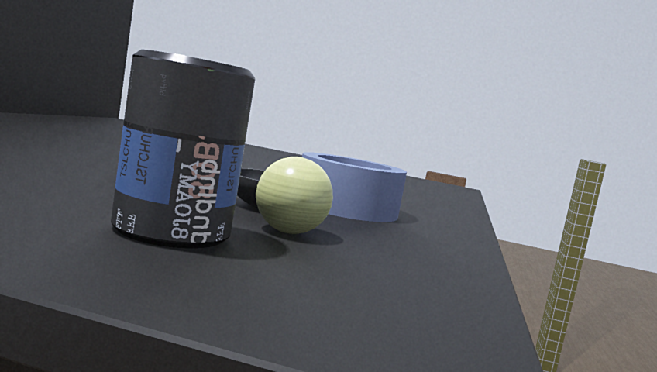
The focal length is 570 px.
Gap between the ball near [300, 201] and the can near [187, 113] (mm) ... 29 millimetres
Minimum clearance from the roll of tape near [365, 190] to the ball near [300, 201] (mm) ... 82 millimetres
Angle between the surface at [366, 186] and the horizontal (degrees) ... 90 deg
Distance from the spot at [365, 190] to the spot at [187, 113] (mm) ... 241 millimetres
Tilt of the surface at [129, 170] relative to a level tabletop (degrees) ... 90 deg
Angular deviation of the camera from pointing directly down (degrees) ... 83 deg
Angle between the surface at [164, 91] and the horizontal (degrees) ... 90 deg
